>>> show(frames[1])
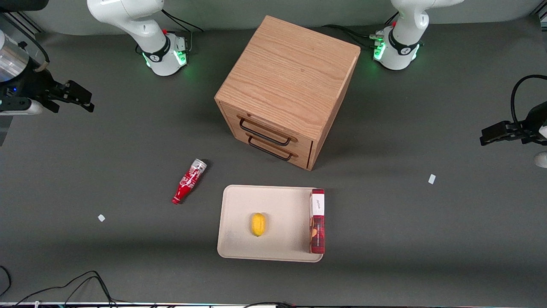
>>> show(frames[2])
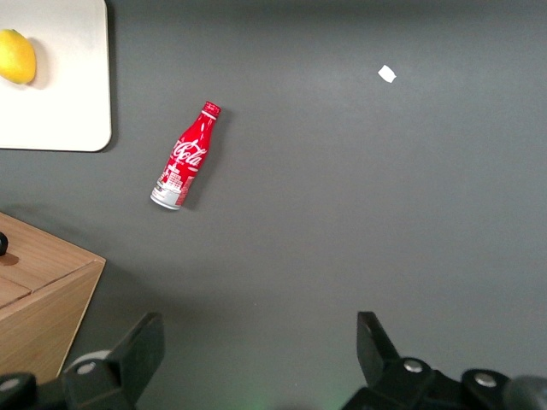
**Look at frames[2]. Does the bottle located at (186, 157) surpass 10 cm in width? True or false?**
False

